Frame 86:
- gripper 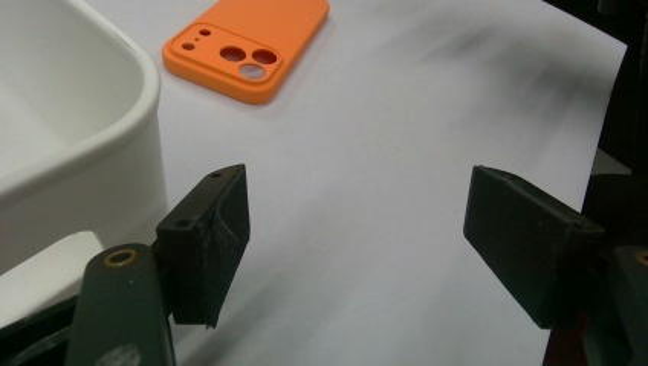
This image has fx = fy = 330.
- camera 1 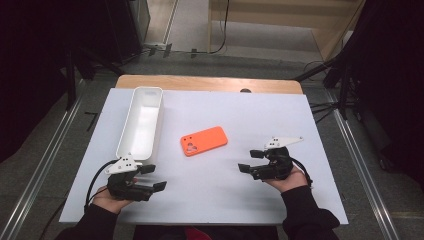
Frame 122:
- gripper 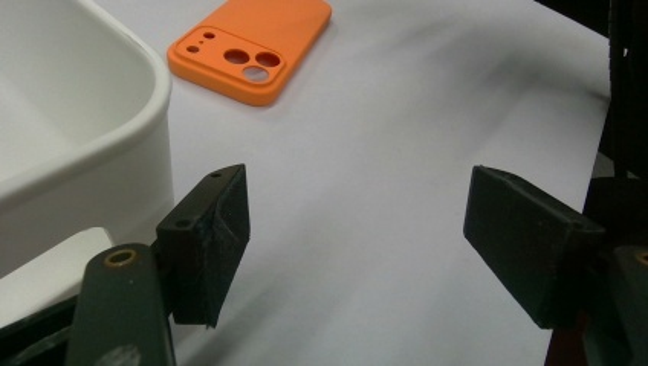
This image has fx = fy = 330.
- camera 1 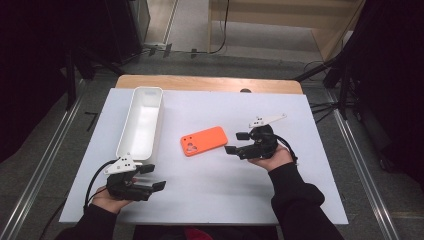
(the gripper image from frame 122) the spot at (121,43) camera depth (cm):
7.7
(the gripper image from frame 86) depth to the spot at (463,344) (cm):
15.4
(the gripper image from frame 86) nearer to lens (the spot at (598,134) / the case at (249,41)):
case at (249,41)
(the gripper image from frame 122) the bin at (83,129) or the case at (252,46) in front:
bin
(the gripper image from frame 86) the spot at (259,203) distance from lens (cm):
17.2
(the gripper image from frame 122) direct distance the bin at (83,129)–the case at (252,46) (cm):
13.0
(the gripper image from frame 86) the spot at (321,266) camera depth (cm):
16.0
